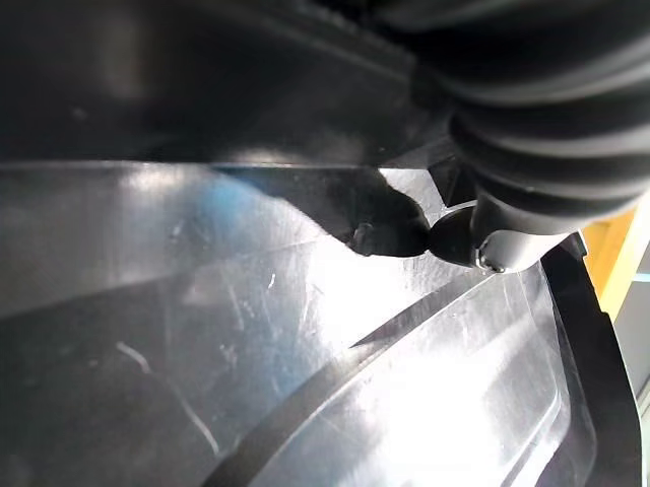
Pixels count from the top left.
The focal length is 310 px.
Q1. How far would I have to move to get from pixel [351, 156] to pixel [208, 220] in a straight line, in millimetres?
A1. roughly 41 mm

Q2. How far apart are pixel [485, 256] and pixel [366, 392] in real space, point to point, in millimetres?
A2. roughly 50 mm

Q3. State how much farther from the camera pixel [412, 209] is than pixel [208, 220]. In millimetres, please.
A3. roughly 38 mm

Q4. What's the as-the-crow-flies distance from pixel [412, 209] to pixel [291, 168], in millimetres?
A4. roughly 44 mm

